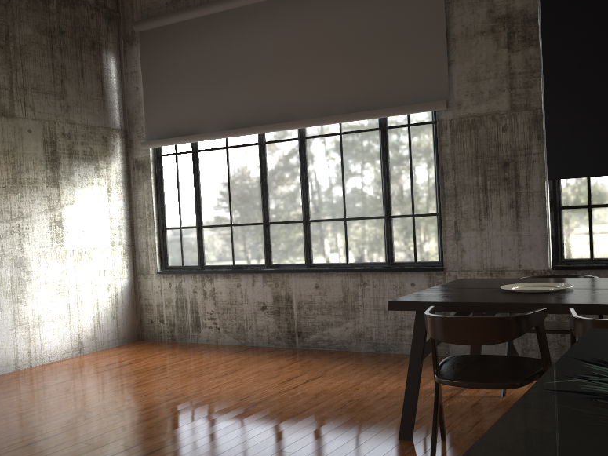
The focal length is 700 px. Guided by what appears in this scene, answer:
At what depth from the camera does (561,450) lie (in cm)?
100

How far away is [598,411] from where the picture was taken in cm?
117

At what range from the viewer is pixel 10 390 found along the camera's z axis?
734cm

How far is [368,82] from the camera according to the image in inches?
318

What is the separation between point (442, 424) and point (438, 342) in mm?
572

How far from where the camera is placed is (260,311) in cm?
903

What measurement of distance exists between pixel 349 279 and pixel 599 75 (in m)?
3.52

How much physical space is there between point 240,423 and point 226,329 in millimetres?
3758

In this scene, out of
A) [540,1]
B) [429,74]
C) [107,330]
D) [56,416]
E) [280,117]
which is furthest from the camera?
[107,330]

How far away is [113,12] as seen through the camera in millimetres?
9976

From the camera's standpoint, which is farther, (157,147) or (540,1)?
(157,147)

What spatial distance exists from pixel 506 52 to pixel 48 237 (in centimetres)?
591

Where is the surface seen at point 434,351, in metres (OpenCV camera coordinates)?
(0.87, 0.83, 4.63)

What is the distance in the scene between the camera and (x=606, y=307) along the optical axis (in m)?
4.21

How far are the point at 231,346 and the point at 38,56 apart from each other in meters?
4.41

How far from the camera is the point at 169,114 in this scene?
9661 millimetres

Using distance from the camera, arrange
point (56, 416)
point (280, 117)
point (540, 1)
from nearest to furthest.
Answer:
point (56, 416) < point (540, 1) < point (280, 117)

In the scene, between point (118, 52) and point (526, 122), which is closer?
point (526, 122)

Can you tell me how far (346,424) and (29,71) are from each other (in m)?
6.09

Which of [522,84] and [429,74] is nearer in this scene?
[522,84]

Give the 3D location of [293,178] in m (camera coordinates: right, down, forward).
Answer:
(-0.14, -0.62, 8.81)

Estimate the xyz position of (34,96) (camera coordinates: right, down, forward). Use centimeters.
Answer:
(-335, -163, 879)

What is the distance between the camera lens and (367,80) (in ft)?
26.5
